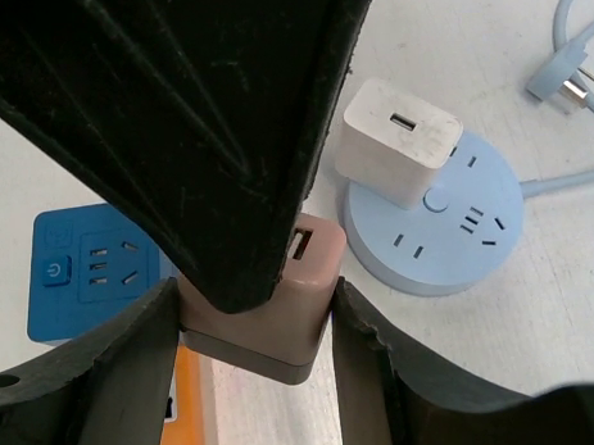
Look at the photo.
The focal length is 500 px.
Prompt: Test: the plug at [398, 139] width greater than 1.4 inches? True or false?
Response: True

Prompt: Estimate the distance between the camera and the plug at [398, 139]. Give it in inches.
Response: 9.4 inches

